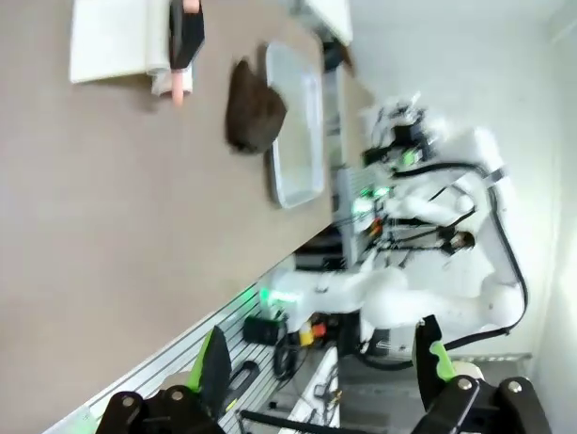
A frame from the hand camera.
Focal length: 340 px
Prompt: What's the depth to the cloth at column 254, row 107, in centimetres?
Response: 59.0 cm

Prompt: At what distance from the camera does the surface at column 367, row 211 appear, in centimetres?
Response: 215.7 cm

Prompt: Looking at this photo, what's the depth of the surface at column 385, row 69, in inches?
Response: 146.1 in

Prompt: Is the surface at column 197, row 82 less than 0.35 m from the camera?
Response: no

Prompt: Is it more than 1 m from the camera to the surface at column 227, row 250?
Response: no

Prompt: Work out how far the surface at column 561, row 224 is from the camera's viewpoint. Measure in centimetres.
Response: 286.4 cm

